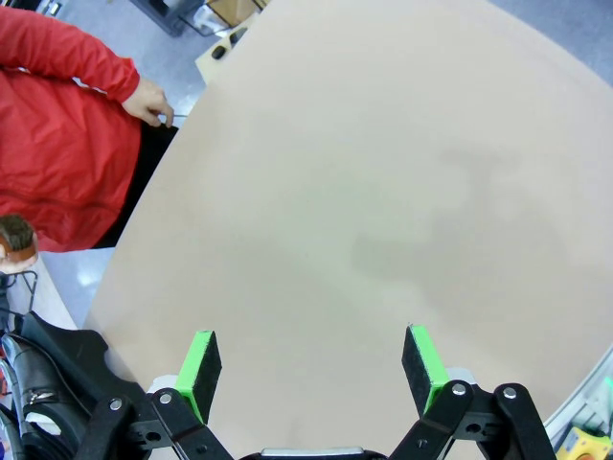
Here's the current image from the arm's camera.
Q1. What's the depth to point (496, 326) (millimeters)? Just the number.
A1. 310

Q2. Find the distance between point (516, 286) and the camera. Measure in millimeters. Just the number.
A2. 304

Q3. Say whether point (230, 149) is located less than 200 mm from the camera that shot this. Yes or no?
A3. no

